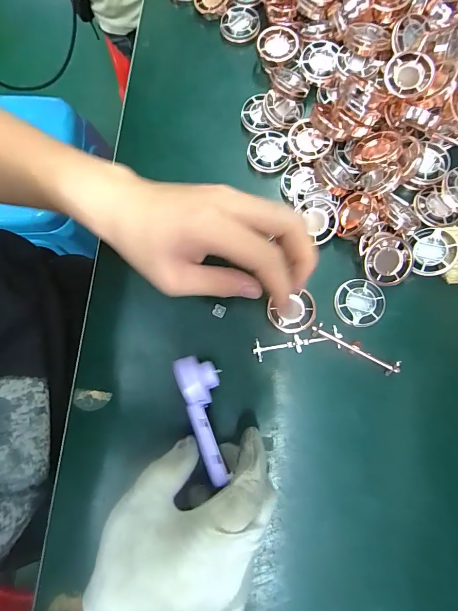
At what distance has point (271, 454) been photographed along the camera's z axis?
265 mm

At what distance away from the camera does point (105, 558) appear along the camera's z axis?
200 millimetres

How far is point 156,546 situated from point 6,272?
26.4 cm

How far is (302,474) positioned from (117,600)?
141 millimetres

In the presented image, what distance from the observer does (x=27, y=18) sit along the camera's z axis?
1.51 metres

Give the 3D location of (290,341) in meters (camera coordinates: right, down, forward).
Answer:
(0.050, 0.029, 0.277)

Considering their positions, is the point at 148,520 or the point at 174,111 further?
the point at 174,111

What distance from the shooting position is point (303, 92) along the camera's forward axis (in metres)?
0.31

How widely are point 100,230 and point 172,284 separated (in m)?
0.06

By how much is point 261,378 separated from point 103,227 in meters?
0.16

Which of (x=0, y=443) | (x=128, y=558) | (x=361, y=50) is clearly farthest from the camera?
(x=361, y=50)

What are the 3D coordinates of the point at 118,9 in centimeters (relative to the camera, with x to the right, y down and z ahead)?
(-19.4, -51.7, 59.9)

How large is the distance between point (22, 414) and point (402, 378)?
0.31m

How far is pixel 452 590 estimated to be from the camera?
9.45 inches

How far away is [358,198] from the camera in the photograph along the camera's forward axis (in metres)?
0.28

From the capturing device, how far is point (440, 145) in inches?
11.59

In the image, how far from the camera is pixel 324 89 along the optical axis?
0.32 m

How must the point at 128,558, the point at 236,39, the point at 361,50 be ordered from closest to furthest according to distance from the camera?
the point at 128,558 < the point at 361,50 < the point at 236,39

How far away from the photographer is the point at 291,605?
241 millimetres

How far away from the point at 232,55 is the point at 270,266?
27.3cm

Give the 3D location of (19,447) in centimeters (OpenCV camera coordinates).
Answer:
(-16.9, 11.5, 27.7)

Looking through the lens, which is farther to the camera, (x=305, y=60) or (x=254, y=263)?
(x=305, y=60)
